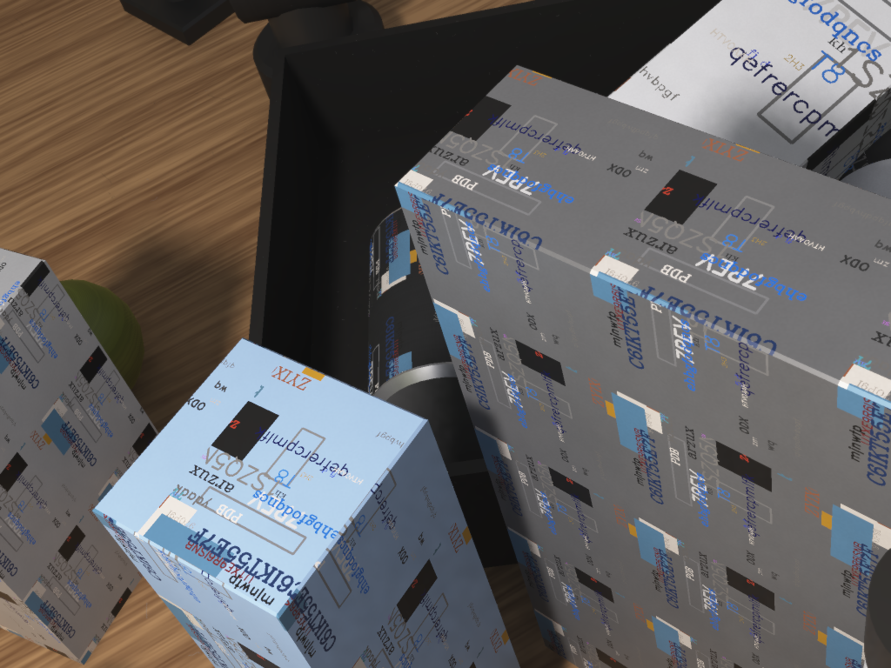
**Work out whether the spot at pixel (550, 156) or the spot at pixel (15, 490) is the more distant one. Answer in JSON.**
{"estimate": "spot at pixel (15, 490)"}

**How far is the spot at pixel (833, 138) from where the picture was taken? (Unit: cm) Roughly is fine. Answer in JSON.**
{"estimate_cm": 52}

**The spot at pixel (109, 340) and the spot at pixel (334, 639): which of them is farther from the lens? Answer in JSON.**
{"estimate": "spot at pixel (109, 340)"}

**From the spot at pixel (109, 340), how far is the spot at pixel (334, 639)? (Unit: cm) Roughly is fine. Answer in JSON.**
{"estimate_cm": 32}

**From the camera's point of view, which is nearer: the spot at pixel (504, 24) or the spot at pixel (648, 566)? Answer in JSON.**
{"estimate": "spot at pixel (648, 566)"}

